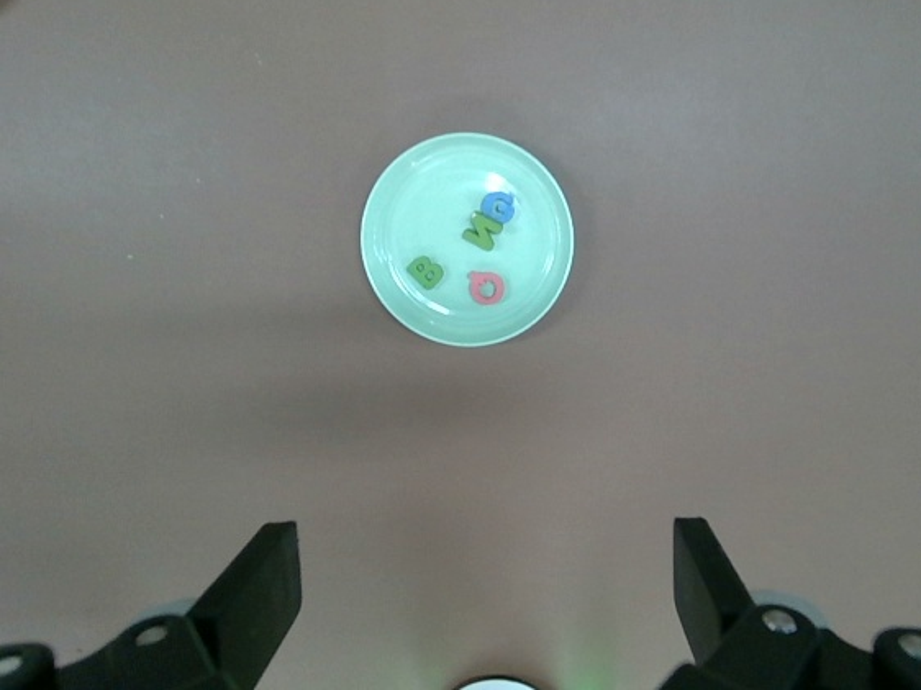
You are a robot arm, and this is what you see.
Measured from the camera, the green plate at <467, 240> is 0.61 meters away.
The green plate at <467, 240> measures 0.20 meters across.
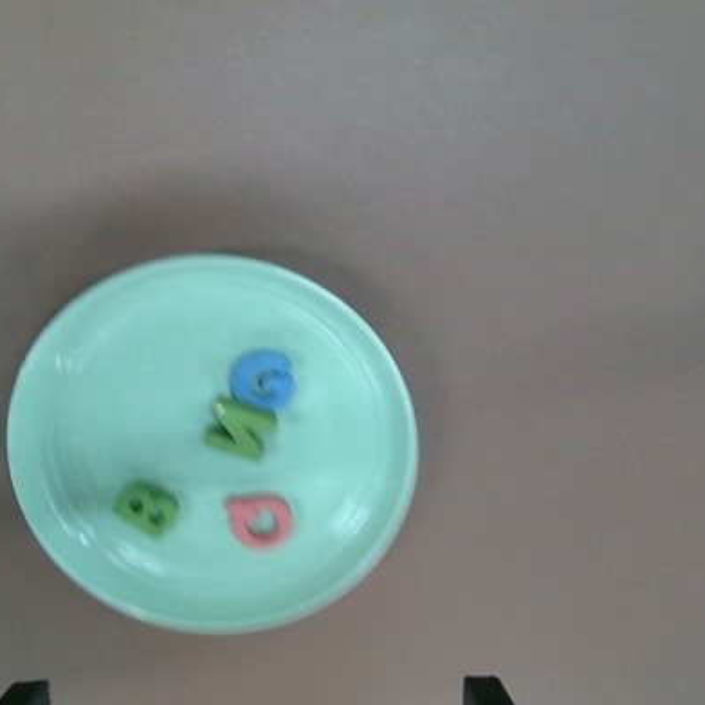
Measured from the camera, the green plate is 0.35 meters away.
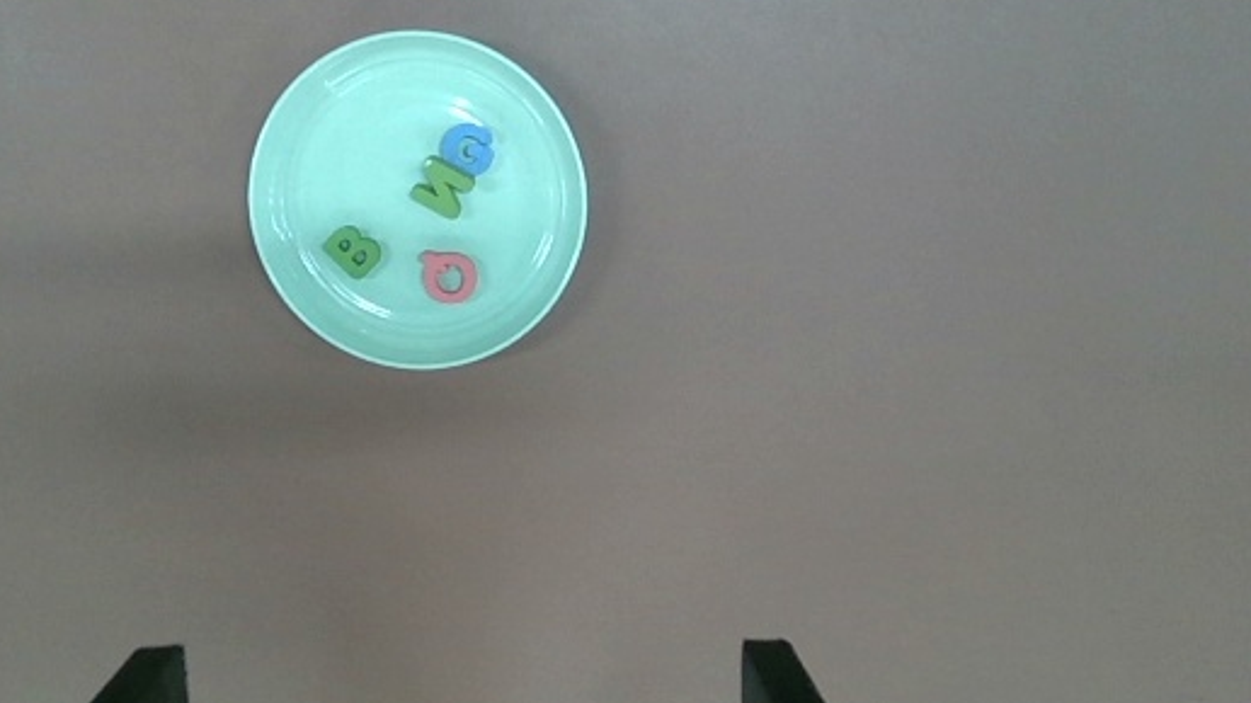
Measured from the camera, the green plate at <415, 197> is 0.57 meters away.
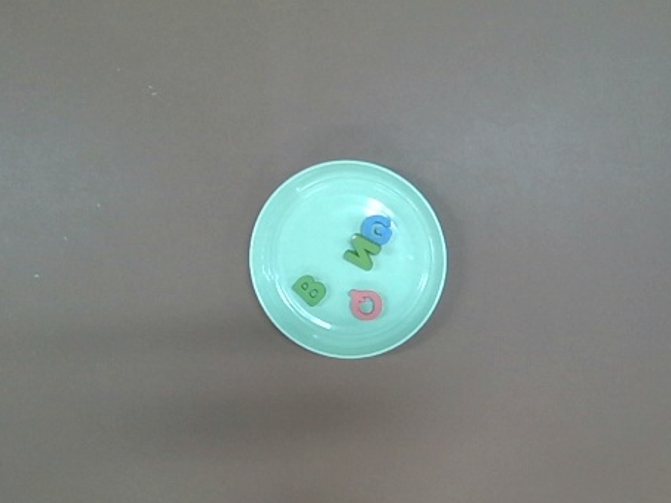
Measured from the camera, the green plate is 0.59 meters away.
